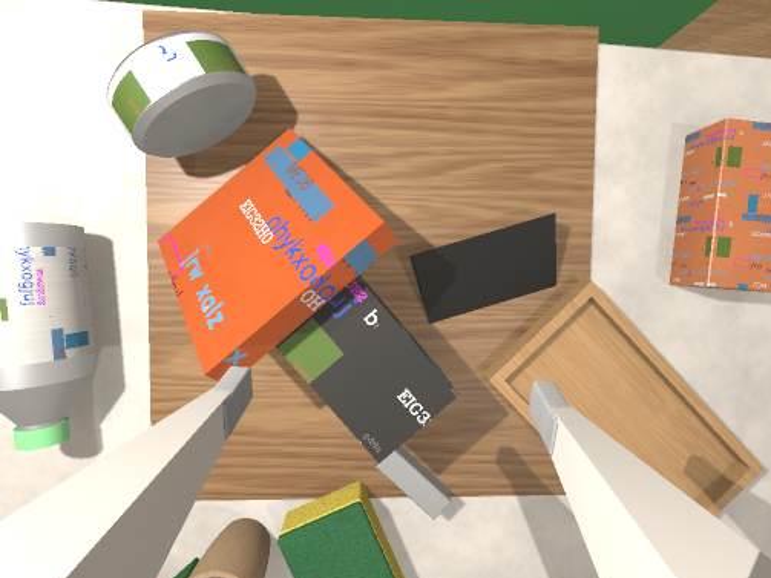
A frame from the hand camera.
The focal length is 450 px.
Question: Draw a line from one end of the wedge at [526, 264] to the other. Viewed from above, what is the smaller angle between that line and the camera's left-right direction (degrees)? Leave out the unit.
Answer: 17

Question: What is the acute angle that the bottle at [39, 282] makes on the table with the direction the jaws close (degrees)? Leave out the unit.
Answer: 84

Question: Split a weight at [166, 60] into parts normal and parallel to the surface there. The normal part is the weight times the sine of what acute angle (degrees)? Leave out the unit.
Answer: 79

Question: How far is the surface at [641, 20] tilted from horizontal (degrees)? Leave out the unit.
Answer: 90

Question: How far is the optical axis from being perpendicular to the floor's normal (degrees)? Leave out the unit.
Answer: 87

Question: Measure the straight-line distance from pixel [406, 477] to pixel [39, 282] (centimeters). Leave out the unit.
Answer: 27.5

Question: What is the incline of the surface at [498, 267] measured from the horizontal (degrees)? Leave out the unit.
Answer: 30

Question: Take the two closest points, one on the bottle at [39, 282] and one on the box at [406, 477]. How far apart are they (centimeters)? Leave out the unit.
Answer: 20.9

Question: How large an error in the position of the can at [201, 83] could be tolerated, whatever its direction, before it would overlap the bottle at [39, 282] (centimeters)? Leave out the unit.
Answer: 6.9

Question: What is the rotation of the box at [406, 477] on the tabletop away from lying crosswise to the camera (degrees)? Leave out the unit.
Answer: 43

